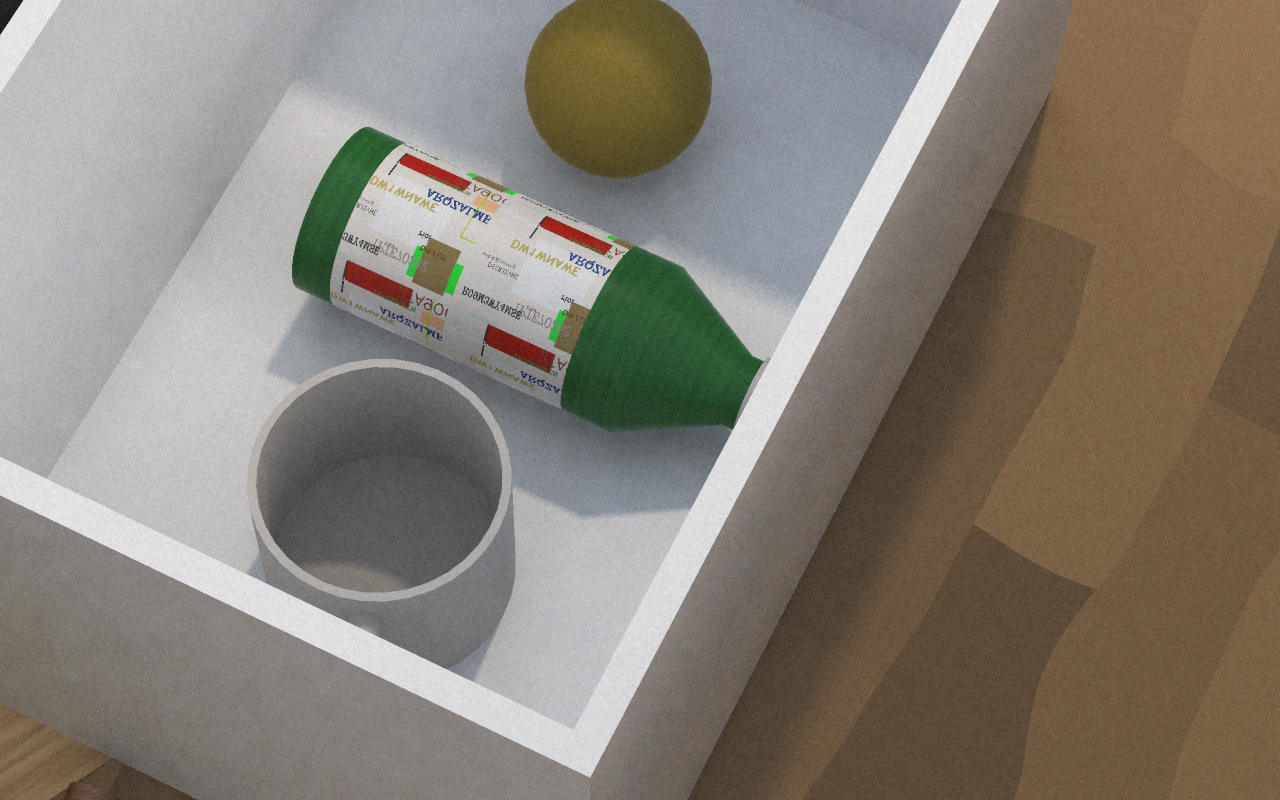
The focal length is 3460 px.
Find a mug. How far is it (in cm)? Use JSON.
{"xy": [388, 505], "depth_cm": 119.5}
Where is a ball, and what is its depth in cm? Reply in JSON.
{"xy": [618, 86], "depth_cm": 119.9}
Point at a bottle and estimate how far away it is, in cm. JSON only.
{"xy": [519, 291], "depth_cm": 116.8}
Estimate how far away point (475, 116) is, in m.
1.26
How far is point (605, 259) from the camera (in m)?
1.17
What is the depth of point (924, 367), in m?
1.23
